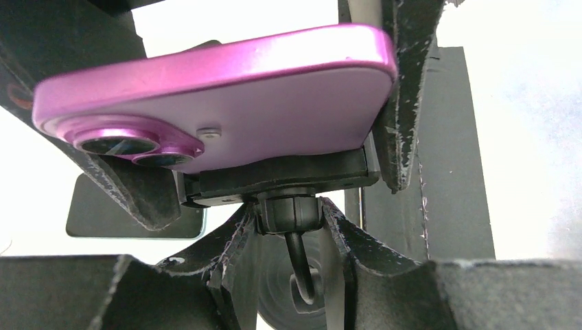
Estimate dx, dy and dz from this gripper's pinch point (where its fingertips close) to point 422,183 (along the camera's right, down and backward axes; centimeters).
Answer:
(13.5, -0.2, -16.3)

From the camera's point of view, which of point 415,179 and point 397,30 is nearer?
point 397,30

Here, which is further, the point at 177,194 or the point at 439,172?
the point at 439,172

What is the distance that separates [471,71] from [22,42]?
1.312 ft

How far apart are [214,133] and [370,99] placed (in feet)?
0.12

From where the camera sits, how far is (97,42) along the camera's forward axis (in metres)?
0.09

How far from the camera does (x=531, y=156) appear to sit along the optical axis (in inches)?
12.56

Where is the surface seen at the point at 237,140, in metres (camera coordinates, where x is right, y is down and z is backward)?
(-0.015, -0.008, -0.081)

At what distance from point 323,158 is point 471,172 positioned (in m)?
0.28

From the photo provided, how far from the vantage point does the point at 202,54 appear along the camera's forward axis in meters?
0.05

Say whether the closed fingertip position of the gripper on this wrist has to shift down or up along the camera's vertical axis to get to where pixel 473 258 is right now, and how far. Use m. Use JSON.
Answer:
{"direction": "down", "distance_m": 0.070}

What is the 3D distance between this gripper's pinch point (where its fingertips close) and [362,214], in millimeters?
174

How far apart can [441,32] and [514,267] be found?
0.41 m

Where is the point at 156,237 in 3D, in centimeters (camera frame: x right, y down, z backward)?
(-14.0, 6.9, -29.9)

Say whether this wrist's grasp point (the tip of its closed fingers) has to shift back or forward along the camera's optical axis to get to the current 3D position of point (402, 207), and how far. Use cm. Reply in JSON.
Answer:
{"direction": "forward", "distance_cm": 15.7}

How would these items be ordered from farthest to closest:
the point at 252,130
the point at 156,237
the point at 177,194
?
the point at 156,237 → the point at 177,194 → the point at 252,130

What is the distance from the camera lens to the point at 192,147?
8.1cm

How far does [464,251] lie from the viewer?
0.961 ft

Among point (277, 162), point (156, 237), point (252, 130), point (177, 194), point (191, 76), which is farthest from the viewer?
point (156, 237)

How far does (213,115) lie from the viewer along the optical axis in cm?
6.4

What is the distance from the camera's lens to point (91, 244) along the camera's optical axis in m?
0.30

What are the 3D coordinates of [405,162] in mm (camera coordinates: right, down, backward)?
(33, -2, -88)

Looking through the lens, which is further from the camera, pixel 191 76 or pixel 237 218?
pixel 237 218

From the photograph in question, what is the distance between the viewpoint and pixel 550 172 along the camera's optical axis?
313mm

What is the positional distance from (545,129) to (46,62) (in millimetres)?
425

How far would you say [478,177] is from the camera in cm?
31.2

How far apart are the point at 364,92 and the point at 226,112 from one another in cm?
2.9
